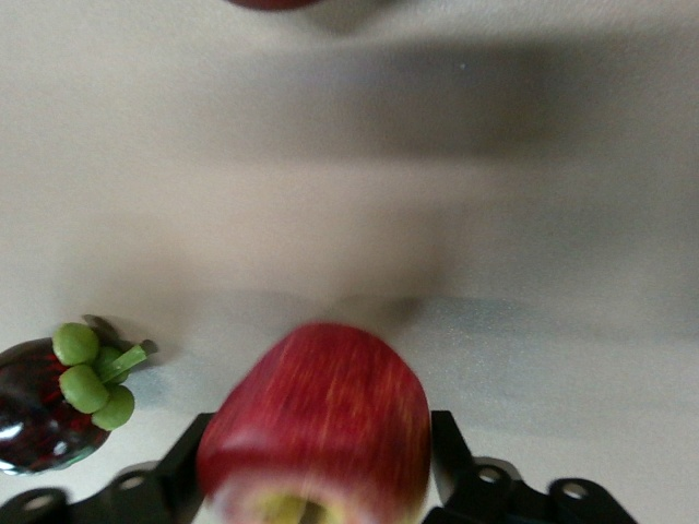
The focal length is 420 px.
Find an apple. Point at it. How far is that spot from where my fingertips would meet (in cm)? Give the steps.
Where the fingertips would meet: pixel (326, 426), depth ≈ 16.4 cm
Apple: pixel (319, 441), depth ≈ 10.4 cm
Forward = object depth − fingertip depth = 10.4 − 16.4 = -6.0 cm
Right of the fingertips ≈ 0.2 cm
Down from the fingertips ≈ -1.9 cm
Straight-line distance = √(forward² + right² + down²) = √((-6.0)² + 0.2² + (-1.9)²) = 6.3 cm
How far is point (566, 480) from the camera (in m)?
0.103
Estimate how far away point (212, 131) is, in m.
0.137
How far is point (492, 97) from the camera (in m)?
0.115
